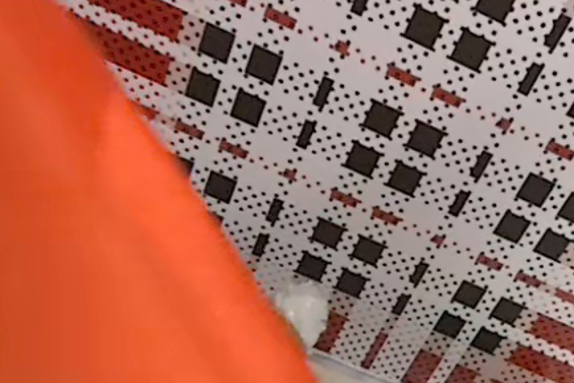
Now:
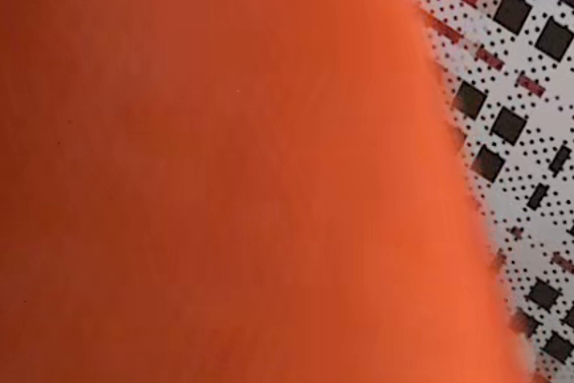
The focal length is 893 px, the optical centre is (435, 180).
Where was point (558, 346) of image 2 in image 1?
[350, 281]
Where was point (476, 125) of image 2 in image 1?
[228, 68]
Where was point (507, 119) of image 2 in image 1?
[261, 58]
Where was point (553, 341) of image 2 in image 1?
[344, 277]
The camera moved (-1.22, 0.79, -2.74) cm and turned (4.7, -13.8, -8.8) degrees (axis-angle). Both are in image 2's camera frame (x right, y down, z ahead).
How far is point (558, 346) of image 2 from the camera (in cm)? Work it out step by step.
In image 1: (350, 281)
Lens distortion: small, but non-square pixels can throw off triangulation
Depth ≈ 65.9 cm
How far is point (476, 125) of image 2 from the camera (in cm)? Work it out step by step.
In image 1: (228, 68)
Lens distortion: small, but non-square pixels can throw off triangulation
Depth ≈ 59.7 cm
